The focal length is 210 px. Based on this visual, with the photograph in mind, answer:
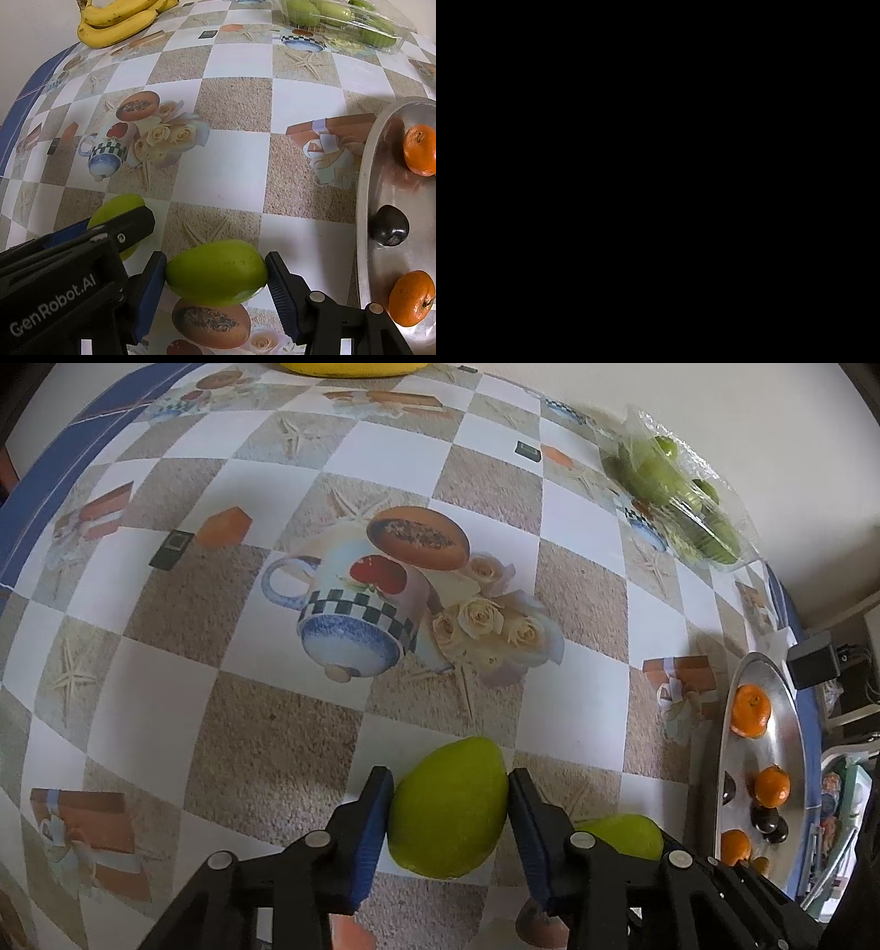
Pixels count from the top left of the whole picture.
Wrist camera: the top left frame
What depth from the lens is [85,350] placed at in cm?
11.2

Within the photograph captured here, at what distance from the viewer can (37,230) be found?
0.173 meters

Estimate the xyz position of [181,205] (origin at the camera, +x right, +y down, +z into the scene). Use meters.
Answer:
(-0.026, 0.019, 0.149)

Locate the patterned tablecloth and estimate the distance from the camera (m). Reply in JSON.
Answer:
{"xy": [232, 129], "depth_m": 0.163}

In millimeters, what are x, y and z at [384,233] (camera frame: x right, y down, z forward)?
(102, 31, 98)

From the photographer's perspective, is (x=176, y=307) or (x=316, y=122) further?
(x=316, y=122)

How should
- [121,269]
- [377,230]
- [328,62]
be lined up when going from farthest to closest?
[328,62], [377,230], [121,269]

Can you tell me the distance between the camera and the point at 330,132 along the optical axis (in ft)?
0.480

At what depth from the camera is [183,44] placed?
0.228 meters

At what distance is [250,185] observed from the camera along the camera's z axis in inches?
5.65

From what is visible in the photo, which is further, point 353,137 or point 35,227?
point 35,227

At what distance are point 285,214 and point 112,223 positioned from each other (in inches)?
4.12

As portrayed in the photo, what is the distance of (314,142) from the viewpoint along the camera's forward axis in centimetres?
14.5

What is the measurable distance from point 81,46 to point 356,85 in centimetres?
53.1

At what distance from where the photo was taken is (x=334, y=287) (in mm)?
107

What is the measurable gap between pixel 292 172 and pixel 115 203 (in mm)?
121

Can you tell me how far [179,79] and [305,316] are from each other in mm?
217

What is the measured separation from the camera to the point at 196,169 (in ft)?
0.513
